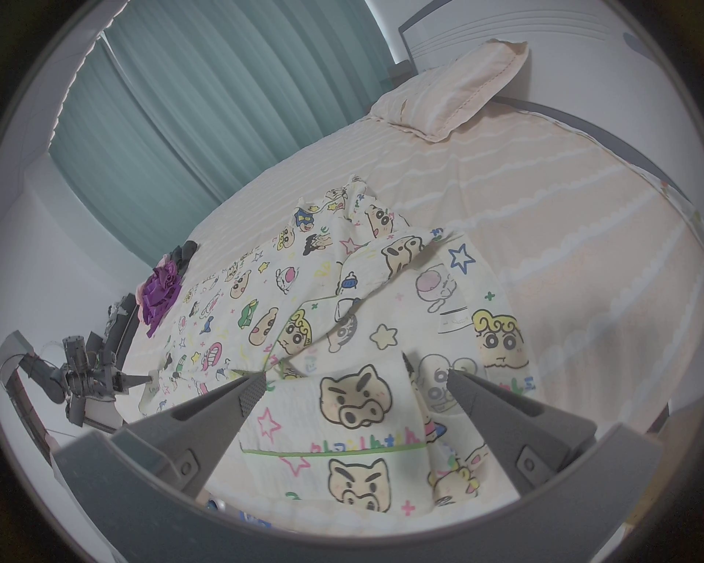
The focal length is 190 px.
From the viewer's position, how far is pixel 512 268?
13.9cm

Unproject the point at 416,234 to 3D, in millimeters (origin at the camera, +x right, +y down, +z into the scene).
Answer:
(59, -43, 164)

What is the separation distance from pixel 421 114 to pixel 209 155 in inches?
63.69

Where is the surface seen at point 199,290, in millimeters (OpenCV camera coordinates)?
(-383, 23, 397)

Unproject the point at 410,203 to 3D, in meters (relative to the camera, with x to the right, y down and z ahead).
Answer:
(0.080, -0.107, 0.240)

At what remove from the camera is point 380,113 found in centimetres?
60.2

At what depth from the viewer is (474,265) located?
0.14m

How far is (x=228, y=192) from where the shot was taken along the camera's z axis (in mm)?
1377

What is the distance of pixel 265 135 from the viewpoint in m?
1.11

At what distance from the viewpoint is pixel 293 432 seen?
0.359 ft

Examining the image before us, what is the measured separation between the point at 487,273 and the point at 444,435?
0.12 meters

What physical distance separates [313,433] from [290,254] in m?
0.25

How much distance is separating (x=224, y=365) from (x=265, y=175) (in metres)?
1.14

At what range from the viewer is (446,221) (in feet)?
0.64

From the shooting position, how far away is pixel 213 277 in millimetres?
388

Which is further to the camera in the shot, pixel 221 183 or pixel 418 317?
pixel 221 183

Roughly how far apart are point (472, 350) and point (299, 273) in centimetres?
20.6

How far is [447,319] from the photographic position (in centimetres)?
13.7

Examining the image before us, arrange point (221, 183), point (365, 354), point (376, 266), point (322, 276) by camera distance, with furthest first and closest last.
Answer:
point (221, 183) > point (322, 276) > point (376, 266) > point (365, 354)

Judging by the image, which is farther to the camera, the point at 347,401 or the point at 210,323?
the point at 210,323

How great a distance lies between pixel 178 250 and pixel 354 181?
2.777 ft

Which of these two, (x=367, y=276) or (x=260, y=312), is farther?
(x=260, y=312)

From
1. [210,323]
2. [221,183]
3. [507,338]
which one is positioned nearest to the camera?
[507,338]
